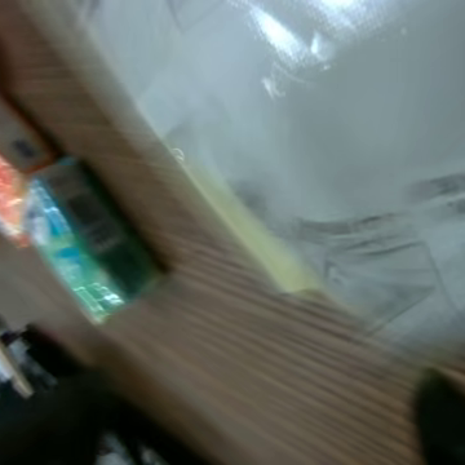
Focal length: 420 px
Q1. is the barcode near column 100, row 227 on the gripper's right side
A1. No

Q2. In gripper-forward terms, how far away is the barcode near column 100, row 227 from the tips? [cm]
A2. ~10.7 centimetres

